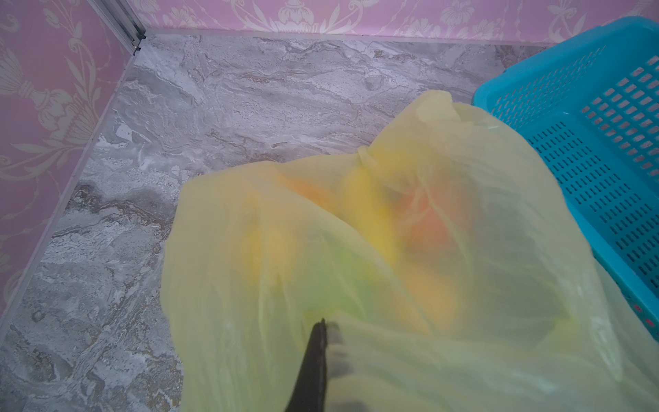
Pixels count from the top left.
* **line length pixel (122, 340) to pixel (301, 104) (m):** 0.355
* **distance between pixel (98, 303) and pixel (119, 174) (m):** 0.159
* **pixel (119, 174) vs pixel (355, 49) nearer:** pixel (119, 174)
